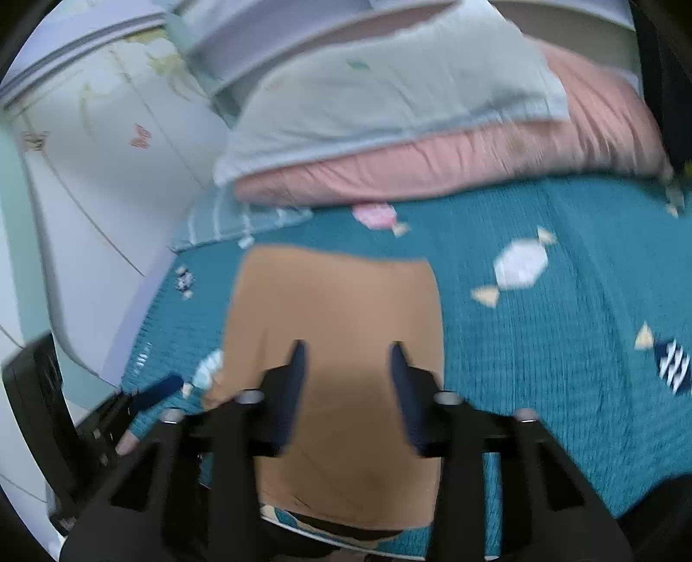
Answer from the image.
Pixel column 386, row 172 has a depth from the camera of 45.3 cm.
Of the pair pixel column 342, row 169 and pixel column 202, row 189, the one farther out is pixel column 202, row 189.
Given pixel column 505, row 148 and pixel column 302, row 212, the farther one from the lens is pixel column 302, row 212.
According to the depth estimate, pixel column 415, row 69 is 37.0 cm from the camera.
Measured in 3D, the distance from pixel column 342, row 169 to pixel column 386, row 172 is 8.4 cm.
